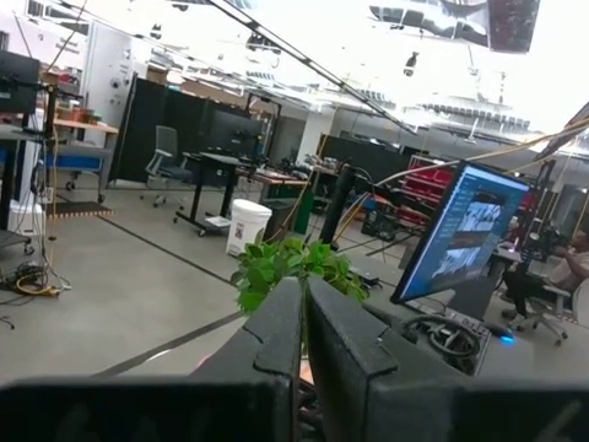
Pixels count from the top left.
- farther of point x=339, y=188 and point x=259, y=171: point x=259, y=171
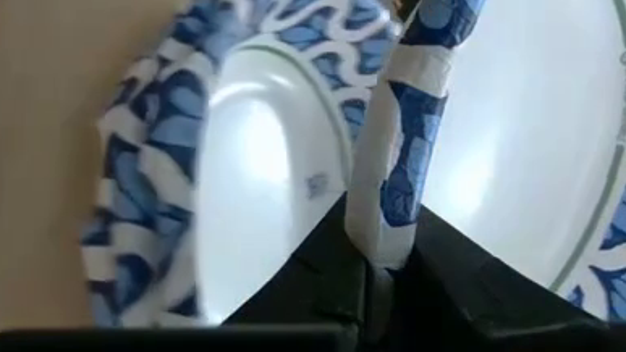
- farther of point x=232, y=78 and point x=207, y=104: point x=232, y=78
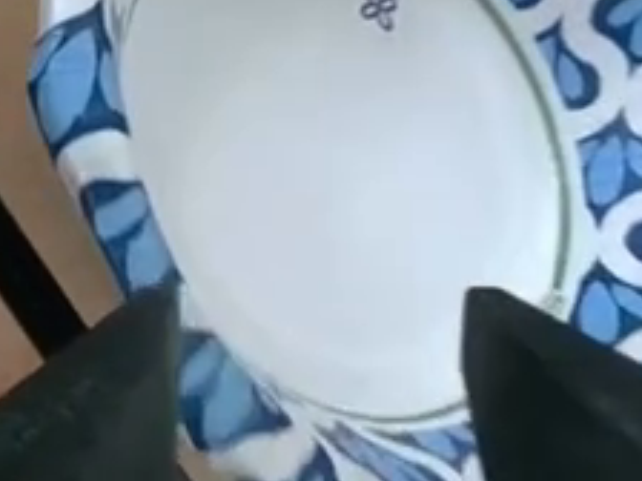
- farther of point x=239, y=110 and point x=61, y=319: point x=239, y=110
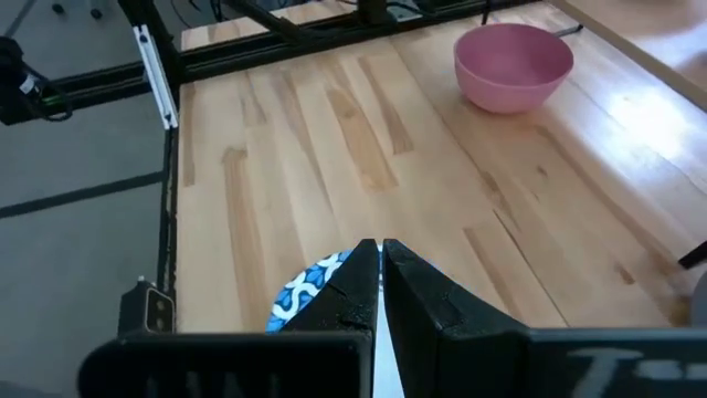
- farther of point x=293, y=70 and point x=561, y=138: point x=293, y=70
